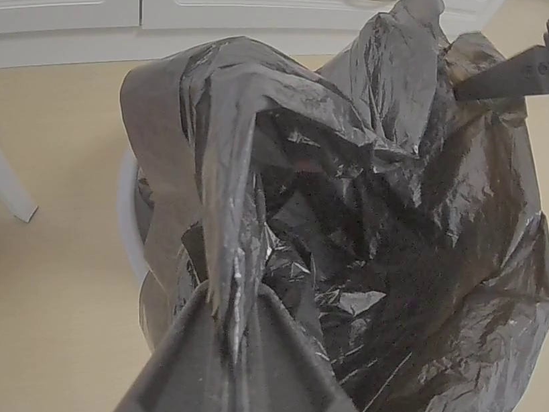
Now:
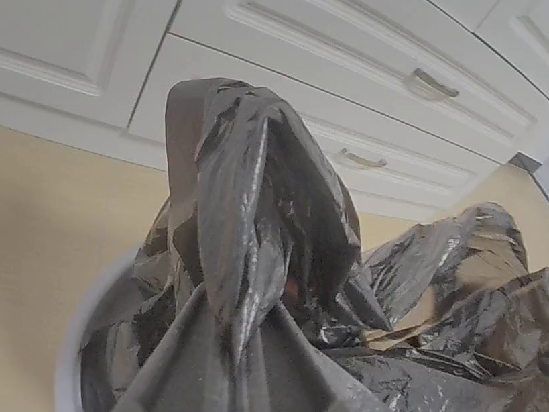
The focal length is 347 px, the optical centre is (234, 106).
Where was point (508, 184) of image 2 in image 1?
[533, 9]
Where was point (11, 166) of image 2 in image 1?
[47, 97]
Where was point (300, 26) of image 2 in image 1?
out of view
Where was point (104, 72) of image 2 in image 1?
out of view
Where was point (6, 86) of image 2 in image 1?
[17, 26]
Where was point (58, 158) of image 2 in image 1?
[88, 75]
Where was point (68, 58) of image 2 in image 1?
out of view
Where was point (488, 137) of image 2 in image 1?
out of view
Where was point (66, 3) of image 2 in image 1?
out of view
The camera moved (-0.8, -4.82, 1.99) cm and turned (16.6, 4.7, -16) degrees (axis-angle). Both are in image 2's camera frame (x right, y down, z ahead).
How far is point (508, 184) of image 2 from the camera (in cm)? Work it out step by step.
Match in image 1: (533, 9)
Lens distortion: too large to triangulate
Depth by eye ≈ 144.4 cm
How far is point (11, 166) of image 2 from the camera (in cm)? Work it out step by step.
Match in image 1: (47, 97)
Lens distortion: too large to triangulate
Depth by eye ≈ 46.2 cm
